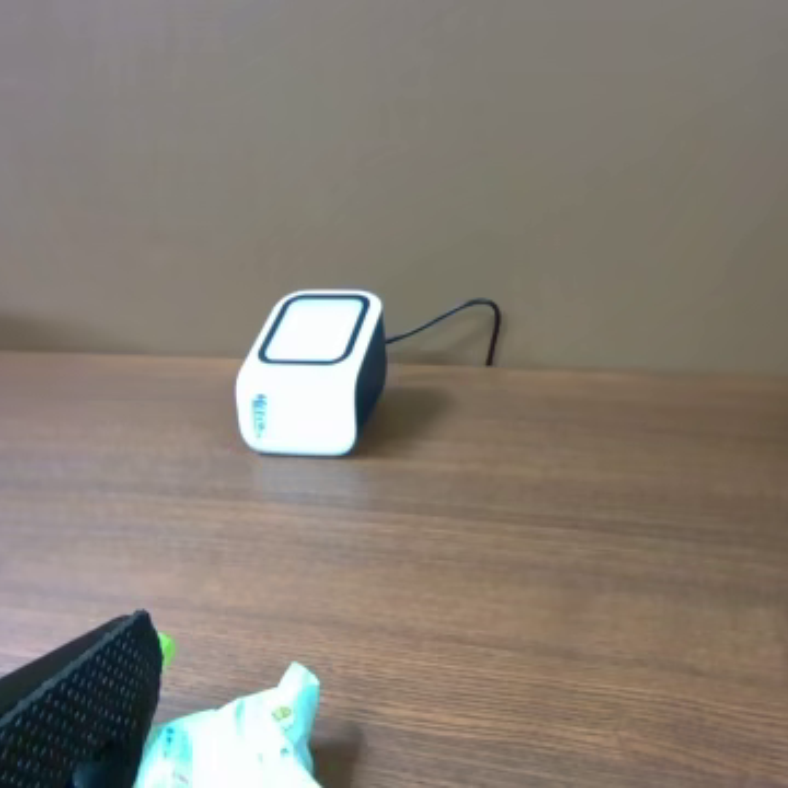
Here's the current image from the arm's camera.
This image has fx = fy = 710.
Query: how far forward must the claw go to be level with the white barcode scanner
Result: 14.9 inches.
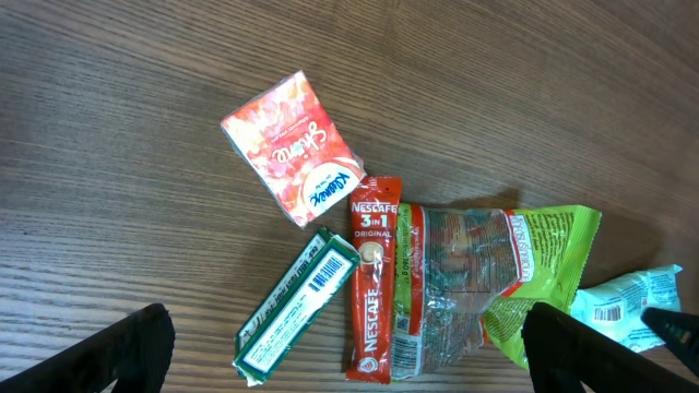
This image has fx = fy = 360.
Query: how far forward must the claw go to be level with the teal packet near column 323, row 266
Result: 3.9 inches.
